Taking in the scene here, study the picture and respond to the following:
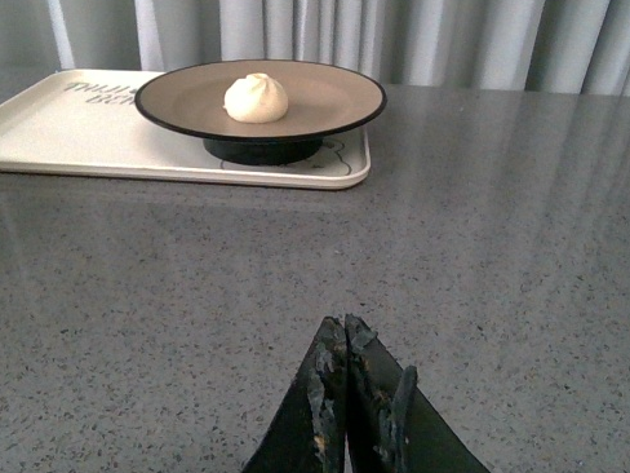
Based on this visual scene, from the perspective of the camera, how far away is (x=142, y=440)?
0.217 metres

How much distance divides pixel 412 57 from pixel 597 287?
0.453 metres

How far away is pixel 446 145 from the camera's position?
51.2cm

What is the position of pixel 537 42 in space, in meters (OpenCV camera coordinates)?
(0.291, -0.255, 0.673)

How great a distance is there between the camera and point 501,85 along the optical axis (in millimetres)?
689

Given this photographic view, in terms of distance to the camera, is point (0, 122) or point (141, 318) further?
point (0, 122)

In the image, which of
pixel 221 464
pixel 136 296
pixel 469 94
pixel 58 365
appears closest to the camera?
pixel 221 464

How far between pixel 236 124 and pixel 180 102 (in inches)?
2.47

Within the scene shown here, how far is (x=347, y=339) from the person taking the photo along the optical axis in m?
0.091

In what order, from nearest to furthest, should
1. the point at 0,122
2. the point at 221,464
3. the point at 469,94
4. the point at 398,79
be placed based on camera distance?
the point at 221,464, the point at 0,122, the point at 469,94, the point at 398,79

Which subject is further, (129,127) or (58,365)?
(129,127)

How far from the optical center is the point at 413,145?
50.8cm

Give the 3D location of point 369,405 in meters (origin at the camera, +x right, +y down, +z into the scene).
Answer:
(0.008, 0.024, 0.075)

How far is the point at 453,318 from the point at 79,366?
0.200 meters

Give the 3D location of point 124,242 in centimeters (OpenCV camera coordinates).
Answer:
(-12.9, 0.4, 34.3)

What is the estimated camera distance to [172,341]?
0.267 m

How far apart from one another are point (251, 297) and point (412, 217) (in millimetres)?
148

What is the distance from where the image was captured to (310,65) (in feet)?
1.806

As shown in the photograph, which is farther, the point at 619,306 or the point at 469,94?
the point at 469,94

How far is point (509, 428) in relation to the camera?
0.234m

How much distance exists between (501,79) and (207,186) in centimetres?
46.3

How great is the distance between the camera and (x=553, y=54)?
0.673 m

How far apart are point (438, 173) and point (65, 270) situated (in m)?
0.309
